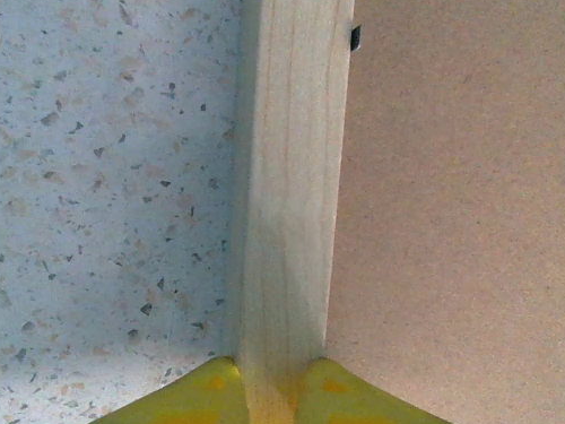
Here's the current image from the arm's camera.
The image puts the spot at pixel 531,277 at a depth of 5.2 inches.
The camera sees the spot at pixel 219,222 at a depth of 4.2 inches.
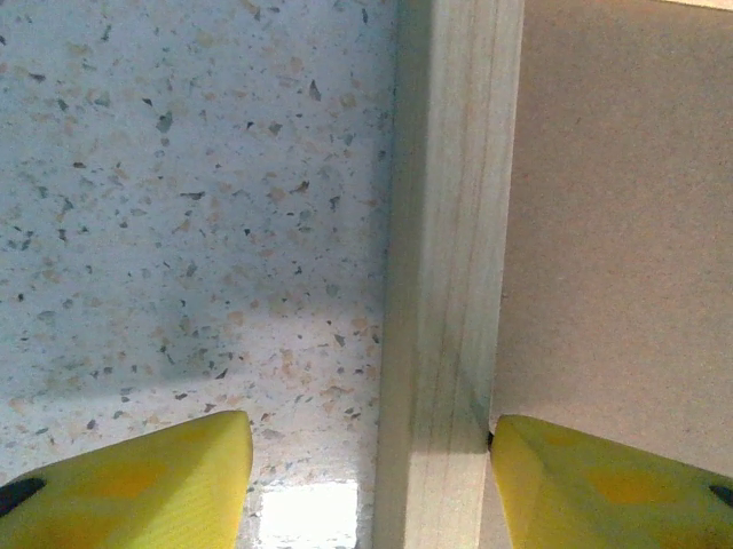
The image puts the spot at pixel 237,289 at a depth of 4.1 inches.
The camera sees the spot at pixel 533,324 at a depth of 4.5 inches.
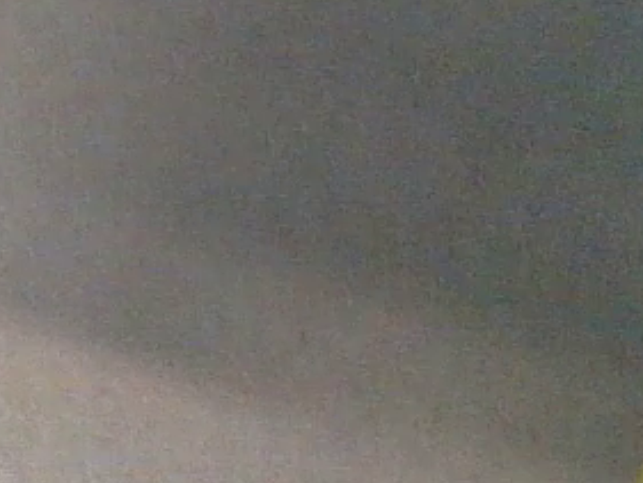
The image puts the spot at pixel 51,399 at a depth of 4.3 inches.
The camera sees the spot at pixel 56,413 at a depth of 4.3 inches.
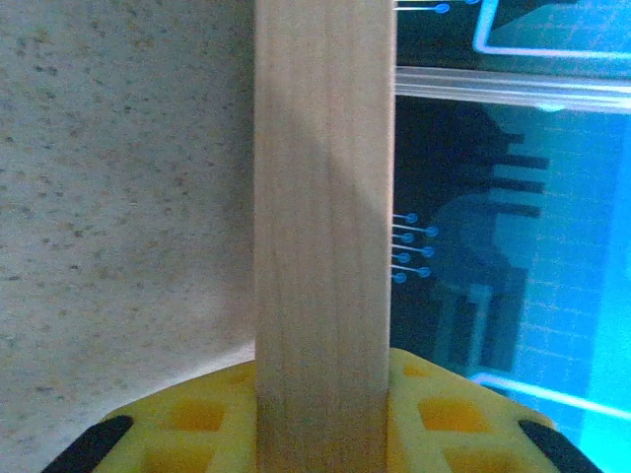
The image puts the spot at pixel 384,131 at a depth of 2.8 inches.
The camera sees the spot at pixel 46,378 at a depth of 5.2 inches.
